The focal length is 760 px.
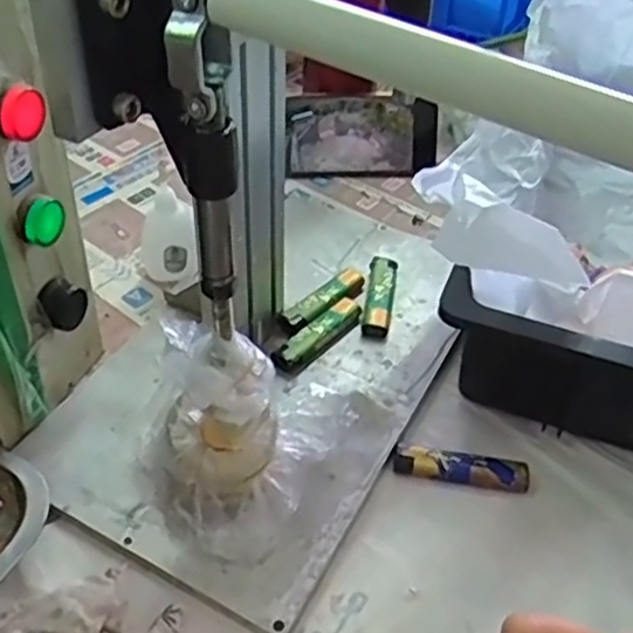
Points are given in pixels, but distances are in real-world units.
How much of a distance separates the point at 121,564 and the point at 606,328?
316mm

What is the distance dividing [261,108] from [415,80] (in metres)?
0.207

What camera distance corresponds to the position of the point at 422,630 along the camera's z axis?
410mm

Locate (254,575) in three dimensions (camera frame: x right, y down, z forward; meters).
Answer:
(-0.034, 0.139, 0.421)

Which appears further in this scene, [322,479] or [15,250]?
[322,479]

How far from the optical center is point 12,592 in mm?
414

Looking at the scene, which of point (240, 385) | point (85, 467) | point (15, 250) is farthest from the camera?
point (85, 467)

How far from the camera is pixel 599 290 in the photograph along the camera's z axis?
48.1 centimetres

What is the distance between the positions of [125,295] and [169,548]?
23.0cm

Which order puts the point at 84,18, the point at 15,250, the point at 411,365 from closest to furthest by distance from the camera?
1. the point at 84,18
2. the point at 15,250
3. the point at 411,365

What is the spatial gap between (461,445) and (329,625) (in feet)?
0.477

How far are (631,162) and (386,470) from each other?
293 mm

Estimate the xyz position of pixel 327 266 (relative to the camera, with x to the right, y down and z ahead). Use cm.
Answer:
(0.8, -4.1, 61.2)

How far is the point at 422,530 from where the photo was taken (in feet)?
1.482

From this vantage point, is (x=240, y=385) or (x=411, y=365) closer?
(x=240, y=385)

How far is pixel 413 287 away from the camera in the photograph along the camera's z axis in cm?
59.6

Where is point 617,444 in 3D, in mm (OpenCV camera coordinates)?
(190, 80, 498)

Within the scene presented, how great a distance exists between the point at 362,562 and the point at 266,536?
0.056m

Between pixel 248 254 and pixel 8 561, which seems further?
pixel 248 254

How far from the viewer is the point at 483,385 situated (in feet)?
1.662

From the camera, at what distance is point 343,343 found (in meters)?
0.548

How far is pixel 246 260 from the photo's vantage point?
1.575ft

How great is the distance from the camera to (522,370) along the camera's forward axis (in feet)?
1.563
